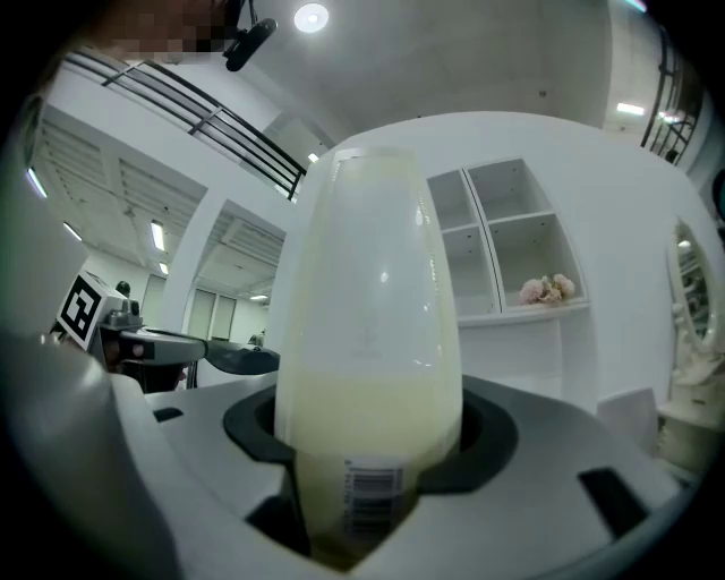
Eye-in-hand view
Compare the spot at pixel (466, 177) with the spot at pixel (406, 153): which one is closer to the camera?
the spot at pixel (406, 153)
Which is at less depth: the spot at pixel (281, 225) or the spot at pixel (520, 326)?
the spot at pixel (520, 326)
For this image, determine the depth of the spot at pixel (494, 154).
~72.9cm
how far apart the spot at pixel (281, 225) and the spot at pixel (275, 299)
~88.9cm
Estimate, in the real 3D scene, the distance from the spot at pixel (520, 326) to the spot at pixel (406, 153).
~74.7cm
